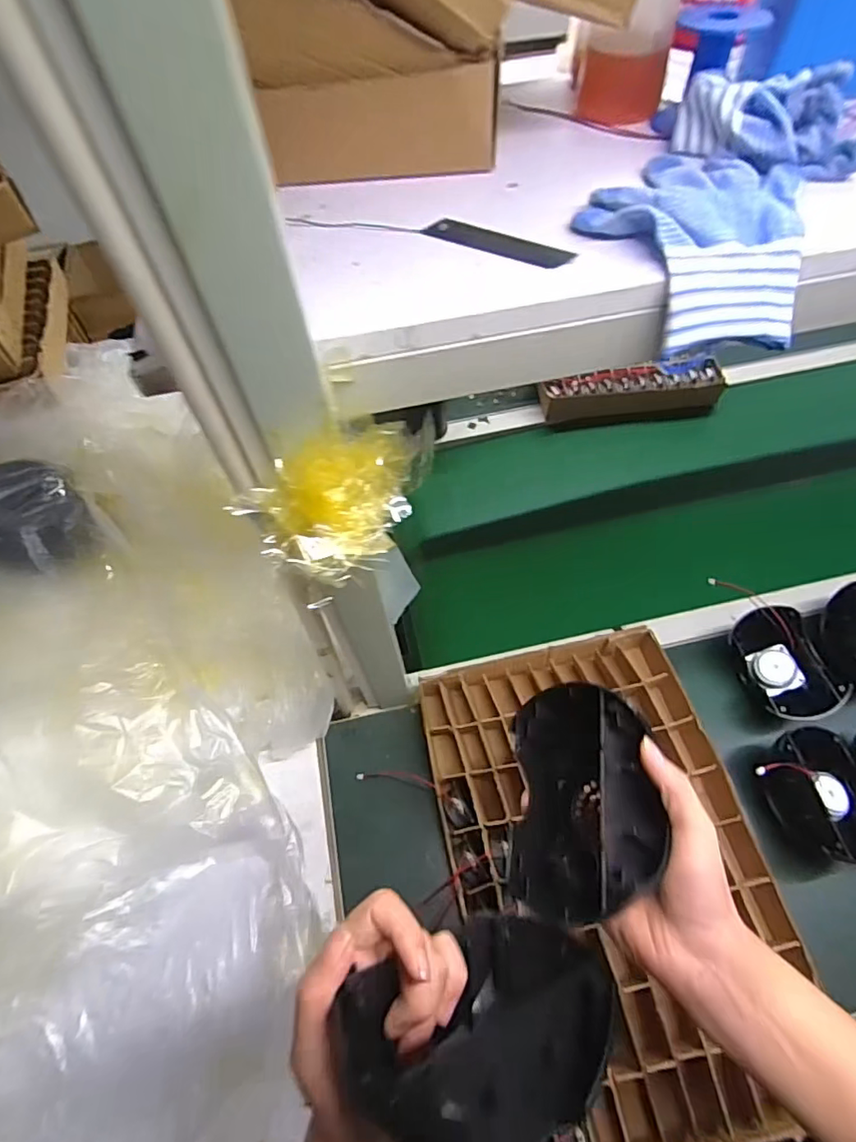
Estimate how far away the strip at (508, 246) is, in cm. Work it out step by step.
Edges: (429, 225), (569, 263)
Actual size ~ 9.2 cm
Apparent size = sqrt((569 - 429)**2 + (263 - 225)**2) = 145 px
Focal length ~ 550 px
Depth = focal length * actual size / apparent size = 550 * 9.2 / 145 = 34.9 cm
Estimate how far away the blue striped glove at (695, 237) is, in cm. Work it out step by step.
Edges: (569, 228), (804, 228)
Actual size ~ 15.1 cm
Apparent size = 804 - 569 = 235 px
Depth = focal length * actual size / apparent size = 550 * 15.1 / 235 = 35.3 cm
